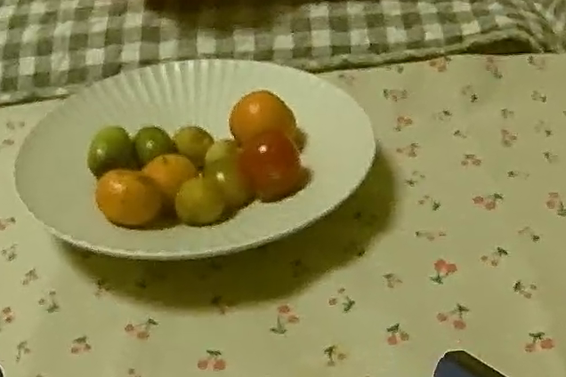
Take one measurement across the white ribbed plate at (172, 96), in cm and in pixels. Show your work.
Physical size ≈ 20.8 cm
Opposite edges: (14, 176), (374, 141)
Size in pixels = √((374 - 14)² + (176 - 141)²) = 362 px
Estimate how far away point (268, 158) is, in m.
0.359
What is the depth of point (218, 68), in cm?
46.5
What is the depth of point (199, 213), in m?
0.359
